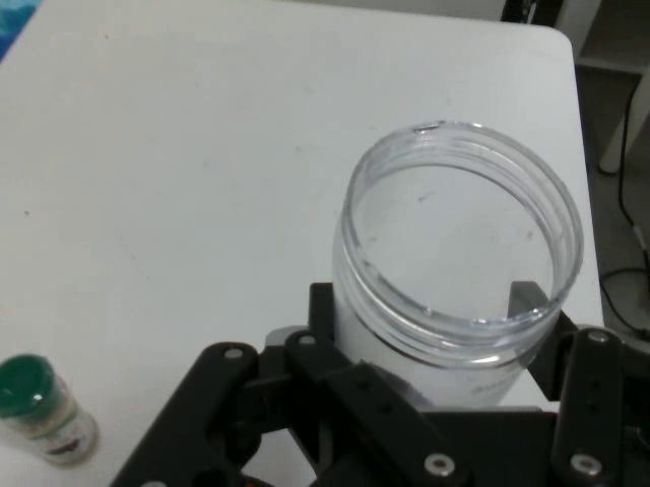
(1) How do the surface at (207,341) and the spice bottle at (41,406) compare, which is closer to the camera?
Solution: spice bottle at (41,406)
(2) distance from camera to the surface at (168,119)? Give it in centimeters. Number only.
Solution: 59.8
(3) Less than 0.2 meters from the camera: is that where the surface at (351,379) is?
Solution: yes
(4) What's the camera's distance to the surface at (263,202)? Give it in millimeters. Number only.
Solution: 540
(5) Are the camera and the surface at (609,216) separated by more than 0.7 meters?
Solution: yes
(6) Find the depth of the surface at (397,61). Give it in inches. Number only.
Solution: 25.4
